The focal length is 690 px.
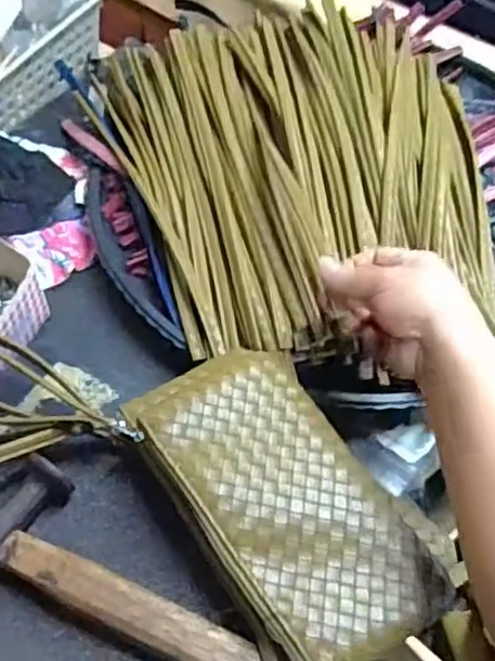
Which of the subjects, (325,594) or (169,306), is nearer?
(325,594)

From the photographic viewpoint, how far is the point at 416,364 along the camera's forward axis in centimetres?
41.0

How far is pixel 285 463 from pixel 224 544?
65 millimetres

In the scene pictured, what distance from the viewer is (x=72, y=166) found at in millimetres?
676

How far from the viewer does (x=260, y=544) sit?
0.40 m

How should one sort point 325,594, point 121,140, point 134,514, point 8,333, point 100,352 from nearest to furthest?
point 325,594 < point 134,514 < point 8,333 < point 100,352 < point 121,140

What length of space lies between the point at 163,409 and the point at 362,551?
15.3 centimetres

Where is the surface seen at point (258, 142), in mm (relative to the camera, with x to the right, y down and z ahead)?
(7, -148, 595)

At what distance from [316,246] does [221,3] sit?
0.43 metres

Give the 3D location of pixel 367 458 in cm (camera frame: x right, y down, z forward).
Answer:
(9.1, 9.9, 52.2)

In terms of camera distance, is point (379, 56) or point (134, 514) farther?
point (379, 56)

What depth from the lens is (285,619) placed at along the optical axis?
37.1 cm

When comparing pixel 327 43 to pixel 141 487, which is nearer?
pixel 141 487

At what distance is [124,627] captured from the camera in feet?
1.28

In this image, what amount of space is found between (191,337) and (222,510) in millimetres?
165

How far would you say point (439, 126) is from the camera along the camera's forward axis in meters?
0.64

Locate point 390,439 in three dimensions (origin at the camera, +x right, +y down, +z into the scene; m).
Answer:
(0.113, 0.089, 0.548)

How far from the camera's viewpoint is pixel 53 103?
73.9cm

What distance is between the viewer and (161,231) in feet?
1.87

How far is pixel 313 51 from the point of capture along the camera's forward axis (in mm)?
647

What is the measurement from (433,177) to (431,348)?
8.70 inches

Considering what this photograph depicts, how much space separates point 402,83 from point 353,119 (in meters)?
0.07

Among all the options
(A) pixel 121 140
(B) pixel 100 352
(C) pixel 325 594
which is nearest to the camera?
(C) pixel 325 594
